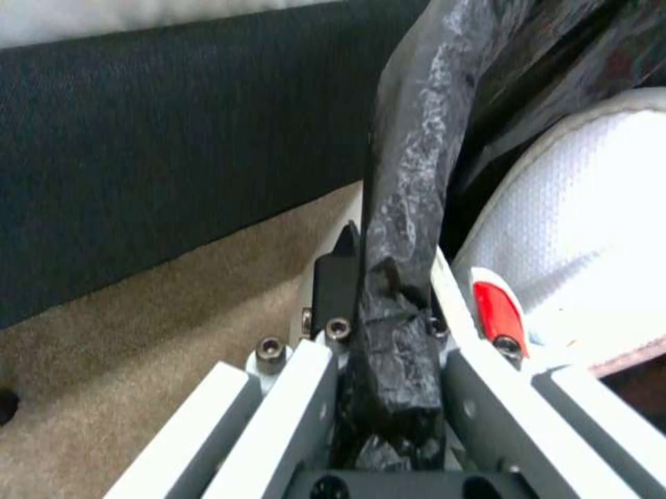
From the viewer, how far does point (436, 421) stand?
3.08 inches

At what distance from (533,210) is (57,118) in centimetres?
24.2

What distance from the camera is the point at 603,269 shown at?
0.577ft

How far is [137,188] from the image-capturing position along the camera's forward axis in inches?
7.72

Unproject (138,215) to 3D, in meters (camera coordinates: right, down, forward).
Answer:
(-0.120, -0.015, 0.210)

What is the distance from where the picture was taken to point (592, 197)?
17.5cm

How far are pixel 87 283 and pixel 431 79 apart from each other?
0.764 ft

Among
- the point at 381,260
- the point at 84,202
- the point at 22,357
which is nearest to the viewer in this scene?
the point at 381,260

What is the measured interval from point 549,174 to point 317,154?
0.157 metres

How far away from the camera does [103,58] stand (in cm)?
14.7

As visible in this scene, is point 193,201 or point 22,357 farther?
point 22,357

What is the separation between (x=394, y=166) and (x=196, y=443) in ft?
0.218

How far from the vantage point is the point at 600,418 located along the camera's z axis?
0.068 m

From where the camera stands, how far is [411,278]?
3.43 inches

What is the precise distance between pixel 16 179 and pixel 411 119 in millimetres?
182

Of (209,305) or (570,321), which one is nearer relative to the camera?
(570,321)

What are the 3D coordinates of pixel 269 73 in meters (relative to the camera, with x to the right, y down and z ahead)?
(-0.036, -0.075, 0.195)

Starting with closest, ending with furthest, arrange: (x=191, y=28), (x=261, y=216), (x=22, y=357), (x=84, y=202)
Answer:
(x=191, y=28), (x=84, y=202), (x=261, y=216), (x=22, y=357)

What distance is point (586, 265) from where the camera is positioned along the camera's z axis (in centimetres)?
18.0

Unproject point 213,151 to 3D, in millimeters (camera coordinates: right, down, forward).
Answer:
(-73, -45, 209)

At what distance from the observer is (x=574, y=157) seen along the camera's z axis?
0.179m

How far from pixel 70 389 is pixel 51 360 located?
3.3 cm

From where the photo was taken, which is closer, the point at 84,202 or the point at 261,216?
the point at 84,202
